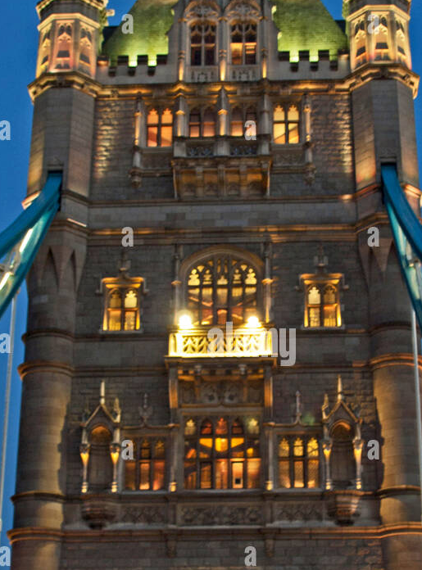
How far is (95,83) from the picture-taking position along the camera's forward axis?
36071mm

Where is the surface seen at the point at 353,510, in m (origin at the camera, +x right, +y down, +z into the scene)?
(3.88, 6.14, 29.23)

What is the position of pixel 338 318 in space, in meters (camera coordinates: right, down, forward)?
(3.77, 0.97, 32.08)

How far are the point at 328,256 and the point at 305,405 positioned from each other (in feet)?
15.8

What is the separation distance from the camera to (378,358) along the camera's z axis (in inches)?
1208

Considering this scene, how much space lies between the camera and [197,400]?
103 ft

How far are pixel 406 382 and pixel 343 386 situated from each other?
193cm

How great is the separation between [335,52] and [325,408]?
1297 centimetres

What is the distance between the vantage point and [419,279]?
3097 centimetres

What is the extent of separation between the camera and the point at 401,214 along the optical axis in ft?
102

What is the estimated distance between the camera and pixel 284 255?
3331 cm

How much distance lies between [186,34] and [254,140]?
16.7ft

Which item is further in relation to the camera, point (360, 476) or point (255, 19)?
point (255, 19)

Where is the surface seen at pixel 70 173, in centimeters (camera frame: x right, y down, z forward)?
(-433, -341, 3419)

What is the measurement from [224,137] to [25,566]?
1441 cm

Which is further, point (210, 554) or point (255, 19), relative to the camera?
point (255, 19)

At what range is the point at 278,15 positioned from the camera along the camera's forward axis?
127 ft

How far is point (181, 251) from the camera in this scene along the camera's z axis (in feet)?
109

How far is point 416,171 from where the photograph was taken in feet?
114

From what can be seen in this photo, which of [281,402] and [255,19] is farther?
[255,19]

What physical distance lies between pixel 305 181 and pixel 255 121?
9.20 feet
